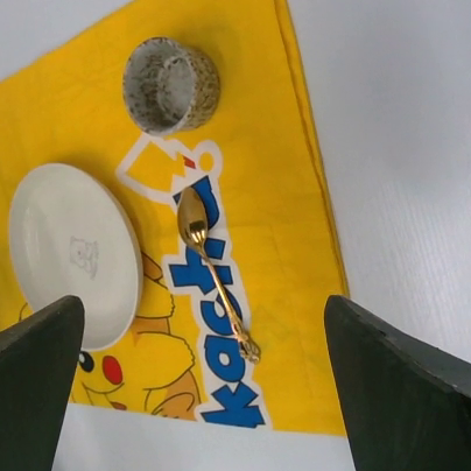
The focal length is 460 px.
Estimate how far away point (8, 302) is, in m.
0.60
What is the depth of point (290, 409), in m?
0.39
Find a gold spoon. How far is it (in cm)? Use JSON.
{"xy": [192, 215], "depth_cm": 39.4}
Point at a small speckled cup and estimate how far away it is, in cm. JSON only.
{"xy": [171, 81], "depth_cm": 37.5}
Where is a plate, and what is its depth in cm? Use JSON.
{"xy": [72, 240], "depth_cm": 49.2}
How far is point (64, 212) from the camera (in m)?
0.49
